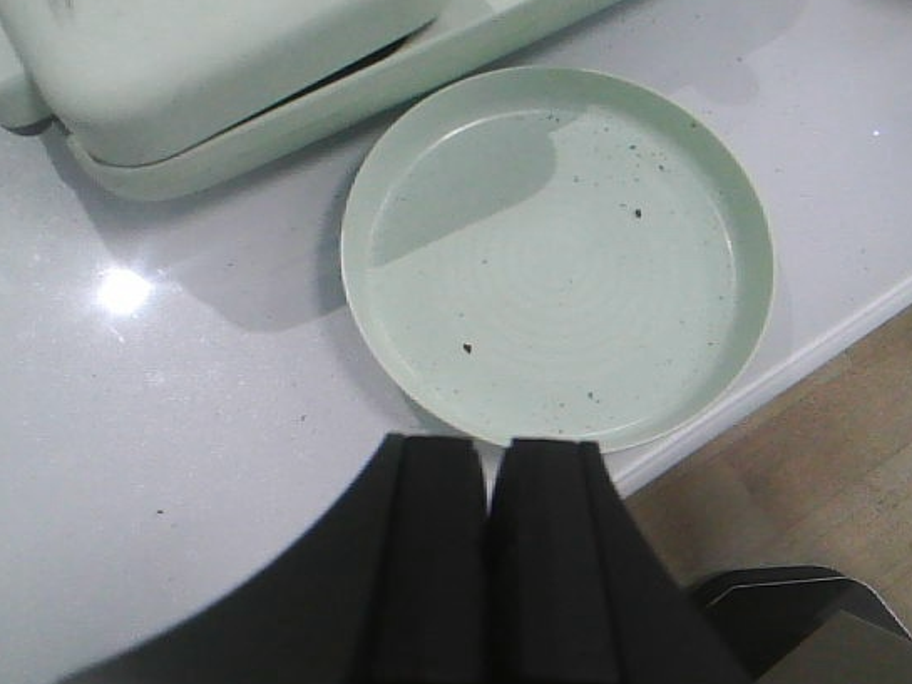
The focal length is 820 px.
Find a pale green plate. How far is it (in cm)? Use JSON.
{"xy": [561, 260], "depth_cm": 37.2}
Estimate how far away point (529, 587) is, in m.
0.081
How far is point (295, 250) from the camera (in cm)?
36.8
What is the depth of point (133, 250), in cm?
36.3
